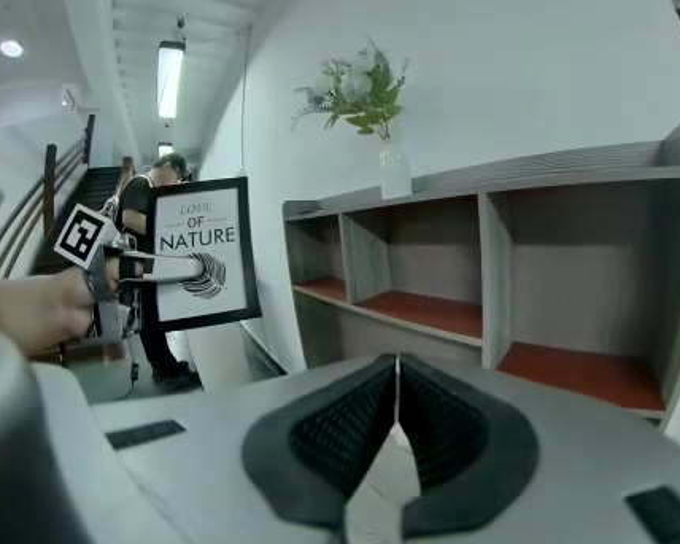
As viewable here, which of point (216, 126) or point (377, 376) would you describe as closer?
point (377, 376)

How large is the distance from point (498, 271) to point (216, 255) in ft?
1.279

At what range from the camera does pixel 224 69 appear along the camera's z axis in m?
1.928

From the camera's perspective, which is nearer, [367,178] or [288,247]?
[367,178]

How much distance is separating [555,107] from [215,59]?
9.372 ft

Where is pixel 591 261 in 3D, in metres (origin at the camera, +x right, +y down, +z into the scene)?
(0.366, 0.000, 0.234)

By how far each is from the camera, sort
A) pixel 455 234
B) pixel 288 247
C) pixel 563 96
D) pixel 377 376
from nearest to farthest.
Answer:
1. pixel 377 376
2. pixel 563 96
3. pixel 455 234
4. pixel 288 247

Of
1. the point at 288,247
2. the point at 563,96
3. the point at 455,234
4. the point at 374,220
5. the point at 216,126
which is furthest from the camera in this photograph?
the point at 216,126

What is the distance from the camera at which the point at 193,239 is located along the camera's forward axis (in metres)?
0.326

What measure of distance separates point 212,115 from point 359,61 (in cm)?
340.1

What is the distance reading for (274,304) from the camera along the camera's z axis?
1.450m

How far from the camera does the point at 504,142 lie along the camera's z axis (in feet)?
0.984

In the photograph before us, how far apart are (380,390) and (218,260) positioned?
0.303 meters

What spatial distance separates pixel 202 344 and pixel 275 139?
1128 millimetres

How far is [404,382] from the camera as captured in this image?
102 mm

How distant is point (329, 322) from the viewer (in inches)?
34.21

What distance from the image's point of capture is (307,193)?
87.8 cm

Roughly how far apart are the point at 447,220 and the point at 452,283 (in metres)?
0.133

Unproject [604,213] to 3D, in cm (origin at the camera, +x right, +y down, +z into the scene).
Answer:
(37.0, -6.8, 20.4)

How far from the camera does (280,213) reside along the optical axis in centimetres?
112.6

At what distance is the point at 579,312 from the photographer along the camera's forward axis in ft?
0.864

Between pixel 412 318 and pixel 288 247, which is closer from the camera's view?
pixel 412 318

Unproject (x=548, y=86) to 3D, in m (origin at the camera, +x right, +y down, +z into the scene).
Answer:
(0.314, -0.284, 0.210)
